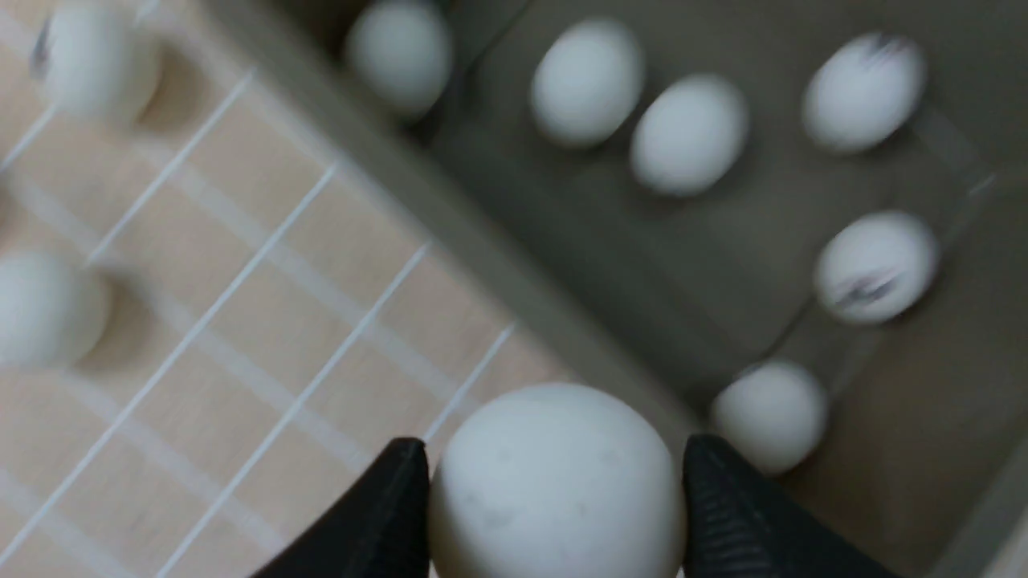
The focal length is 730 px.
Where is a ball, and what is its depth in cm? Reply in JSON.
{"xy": [558, 496], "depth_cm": 9.7}
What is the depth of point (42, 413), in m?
0.269
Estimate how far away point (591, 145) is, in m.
0.288
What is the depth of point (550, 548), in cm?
9.4
